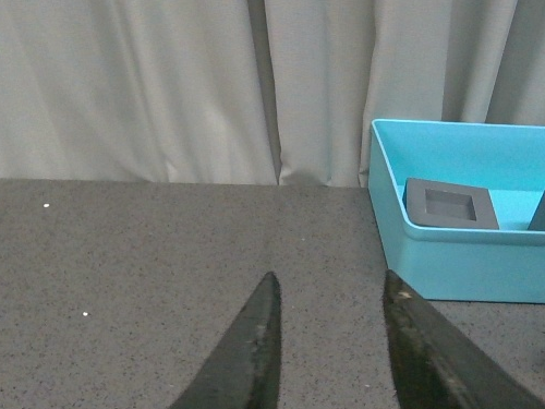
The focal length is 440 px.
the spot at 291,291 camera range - 465 millimeters
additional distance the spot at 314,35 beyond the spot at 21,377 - 130 millimeters
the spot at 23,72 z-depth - 557 millimeters
